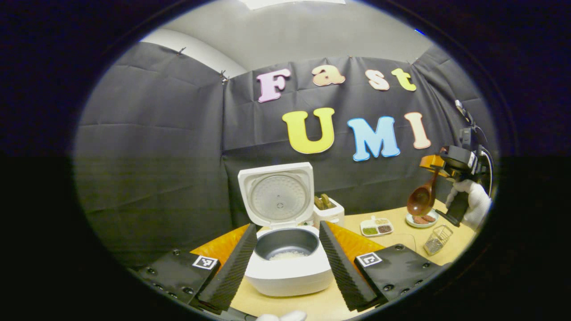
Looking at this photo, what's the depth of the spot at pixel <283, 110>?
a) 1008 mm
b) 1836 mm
a
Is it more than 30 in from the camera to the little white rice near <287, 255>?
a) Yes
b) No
b
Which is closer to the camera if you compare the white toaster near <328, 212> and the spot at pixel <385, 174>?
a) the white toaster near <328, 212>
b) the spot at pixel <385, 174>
a
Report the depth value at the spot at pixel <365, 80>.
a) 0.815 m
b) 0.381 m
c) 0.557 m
a
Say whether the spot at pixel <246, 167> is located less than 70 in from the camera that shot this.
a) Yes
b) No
a
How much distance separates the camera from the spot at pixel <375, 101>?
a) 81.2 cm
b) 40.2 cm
a
